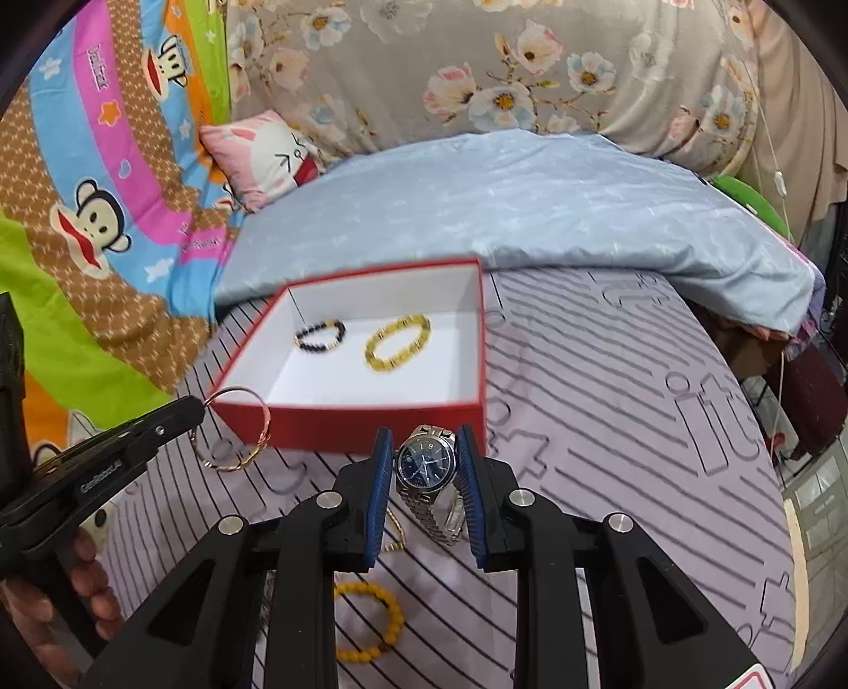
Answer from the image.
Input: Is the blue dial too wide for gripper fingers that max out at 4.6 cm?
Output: No.
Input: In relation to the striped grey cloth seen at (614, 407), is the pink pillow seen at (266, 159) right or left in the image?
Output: Left.
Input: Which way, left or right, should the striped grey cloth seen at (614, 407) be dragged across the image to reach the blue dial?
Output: Left.
